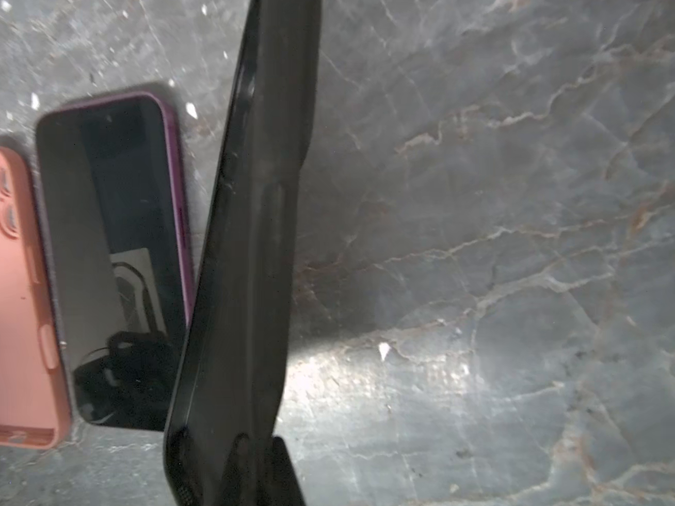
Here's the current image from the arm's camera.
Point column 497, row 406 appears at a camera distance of 16 centimeters.
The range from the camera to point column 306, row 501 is 16 centimeters.
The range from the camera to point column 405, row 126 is 14 centimeters.
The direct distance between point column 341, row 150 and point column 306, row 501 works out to 15 centimeters.
